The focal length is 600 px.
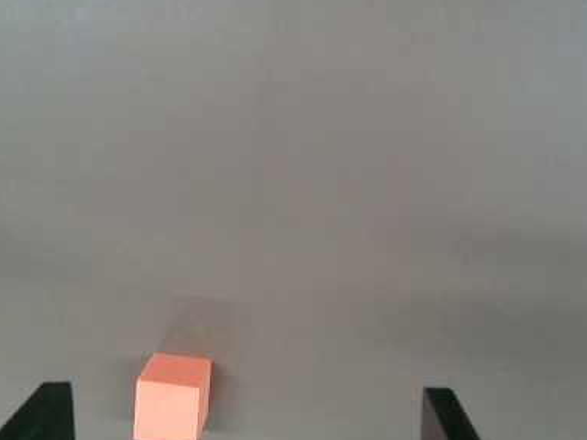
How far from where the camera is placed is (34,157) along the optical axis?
0.574 meters

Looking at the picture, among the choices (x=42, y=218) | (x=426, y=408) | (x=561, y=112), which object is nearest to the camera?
(x=426, y=408)

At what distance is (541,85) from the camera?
21.18 inches

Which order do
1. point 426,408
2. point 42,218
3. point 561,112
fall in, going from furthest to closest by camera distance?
point 42,218 → point 561,112 → point 426,408

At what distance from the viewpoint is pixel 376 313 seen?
0.600 meters

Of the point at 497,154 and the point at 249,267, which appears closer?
the point at 497,154

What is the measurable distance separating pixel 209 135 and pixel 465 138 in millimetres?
241

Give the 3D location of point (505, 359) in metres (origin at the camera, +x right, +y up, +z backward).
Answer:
(0.213, -0.140, -0.606)

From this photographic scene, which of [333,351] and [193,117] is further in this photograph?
[333,351]

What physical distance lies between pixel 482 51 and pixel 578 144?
128 mm

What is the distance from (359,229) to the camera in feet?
1.899

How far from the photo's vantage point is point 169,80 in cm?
55.0

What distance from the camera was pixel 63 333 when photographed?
61.9 centimetres

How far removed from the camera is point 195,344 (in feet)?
2.022

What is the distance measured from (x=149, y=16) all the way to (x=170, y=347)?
0.329 meters

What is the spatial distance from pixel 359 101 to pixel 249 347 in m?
0.270

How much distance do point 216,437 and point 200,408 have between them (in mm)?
79

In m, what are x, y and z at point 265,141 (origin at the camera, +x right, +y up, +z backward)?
(-0.026, 0.075, -0.561)

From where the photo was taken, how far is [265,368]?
62.0cm

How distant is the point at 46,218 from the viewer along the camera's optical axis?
0.589 meters

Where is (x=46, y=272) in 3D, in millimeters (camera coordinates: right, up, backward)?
(-250, -52, -603)

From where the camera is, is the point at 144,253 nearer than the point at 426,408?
No

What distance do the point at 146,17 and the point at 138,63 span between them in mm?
43
